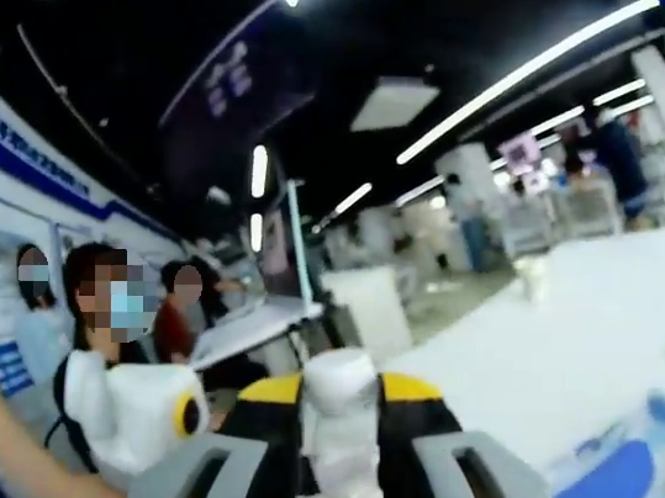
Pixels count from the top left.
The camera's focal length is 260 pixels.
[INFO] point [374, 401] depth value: 0.10m
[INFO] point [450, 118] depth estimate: 3.61m
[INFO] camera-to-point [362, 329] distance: 1.80m
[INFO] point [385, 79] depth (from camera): 2.40m
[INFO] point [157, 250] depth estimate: 3.39m
